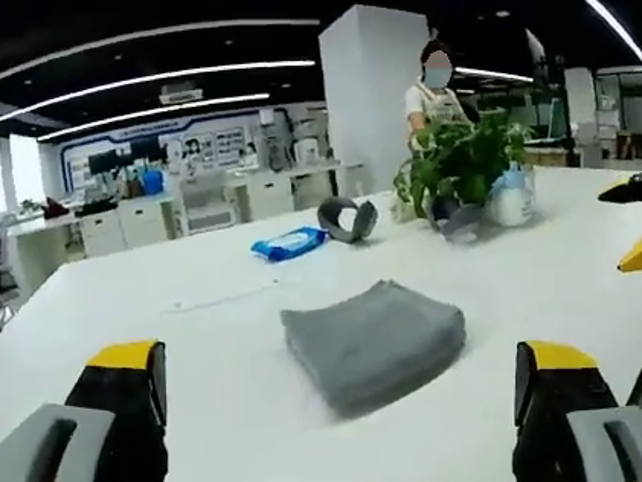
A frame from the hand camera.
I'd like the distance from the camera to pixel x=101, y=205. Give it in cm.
Approximately 238.5cm
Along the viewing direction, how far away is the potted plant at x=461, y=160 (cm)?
Approximately 70.9cm
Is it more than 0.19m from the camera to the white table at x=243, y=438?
Yes
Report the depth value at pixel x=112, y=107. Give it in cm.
Approximately 503.8cm
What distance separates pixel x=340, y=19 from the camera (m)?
Approximately 3.228m
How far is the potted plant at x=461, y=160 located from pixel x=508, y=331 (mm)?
Approximately 485mm
